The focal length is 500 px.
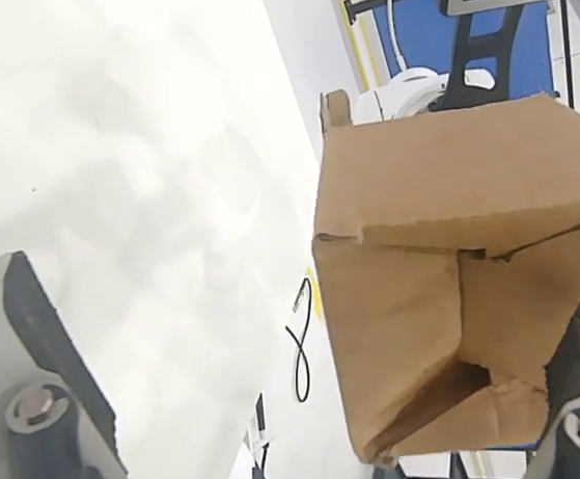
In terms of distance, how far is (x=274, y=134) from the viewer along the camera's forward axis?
59.9 cm

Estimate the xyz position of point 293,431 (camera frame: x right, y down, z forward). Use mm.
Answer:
(10, 680, 1730)

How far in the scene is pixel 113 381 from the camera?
332 millimetres

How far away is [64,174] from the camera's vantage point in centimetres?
31.8

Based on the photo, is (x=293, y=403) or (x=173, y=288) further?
(x=293, y=403)

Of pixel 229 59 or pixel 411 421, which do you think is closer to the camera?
pixel 411 421

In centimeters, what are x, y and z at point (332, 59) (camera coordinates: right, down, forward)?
(22.5, -94.4, 264.7)

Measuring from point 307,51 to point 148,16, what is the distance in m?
2.06

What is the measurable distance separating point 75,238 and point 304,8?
91.40 inches

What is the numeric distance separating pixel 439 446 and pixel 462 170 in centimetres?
8.0

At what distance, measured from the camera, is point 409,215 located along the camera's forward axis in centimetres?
11.0

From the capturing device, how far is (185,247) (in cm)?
42.1

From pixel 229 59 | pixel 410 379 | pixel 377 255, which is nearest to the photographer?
pixel 377 255

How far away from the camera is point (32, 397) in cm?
7.8

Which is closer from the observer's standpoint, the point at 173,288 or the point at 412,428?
the point at 412,428

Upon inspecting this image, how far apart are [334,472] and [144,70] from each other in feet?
6.52

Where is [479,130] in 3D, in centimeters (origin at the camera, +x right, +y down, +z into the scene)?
(5.7, -3.3, 14.6)

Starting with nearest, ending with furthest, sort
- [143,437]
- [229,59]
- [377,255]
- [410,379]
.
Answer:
[377,255] → [410,379] → [143,437] → [229,59]

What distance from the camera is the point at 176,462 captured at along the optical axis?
377mm

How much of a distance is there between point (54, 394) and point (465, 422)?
110mm

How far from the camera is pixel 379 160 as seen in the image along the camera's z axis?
140 mm

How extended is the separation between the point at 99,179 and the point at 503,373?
29.1 cm

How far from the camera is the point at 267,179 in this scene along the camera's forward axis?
1.875 ft
